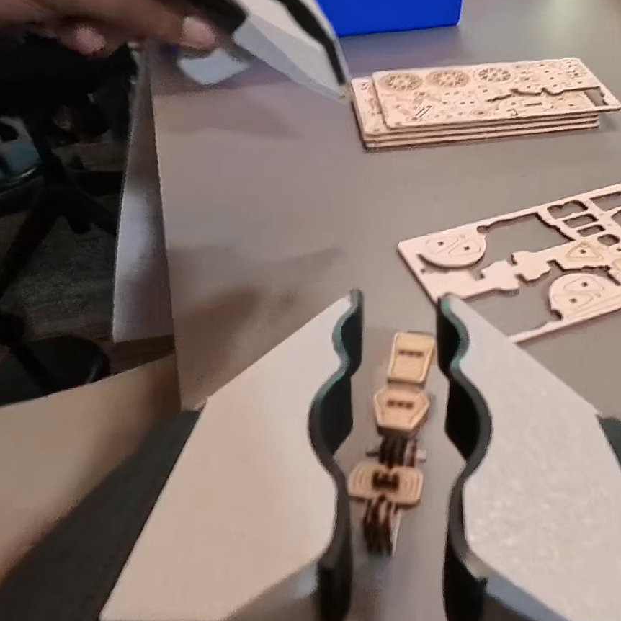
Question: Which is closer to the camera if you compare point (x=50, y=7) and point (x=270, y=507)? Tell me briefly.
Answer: In the depth comparison of point (x=50, y=7) and point (x=270, y=507), the closer one is point (x=270, y=507).

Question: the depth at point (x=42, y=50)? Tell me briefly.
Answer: The z-distance from the camera to point (x=42, y=50) is 44.9 inches.

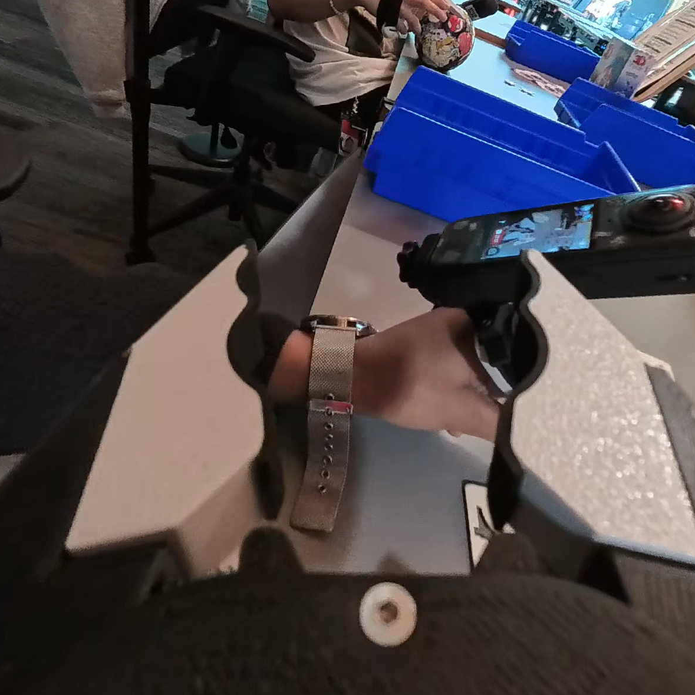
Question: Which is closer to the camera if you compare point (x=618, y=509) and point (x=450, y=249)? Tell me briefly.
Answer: In the depth comparison of point (x=618, y=509) and point (x=450, y=249), the closer one is point (x=618, y=509).

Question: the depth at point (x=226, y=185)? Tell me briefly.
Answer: The z-distance from the camera to point (x=226, y=185) is 55.2 inches.

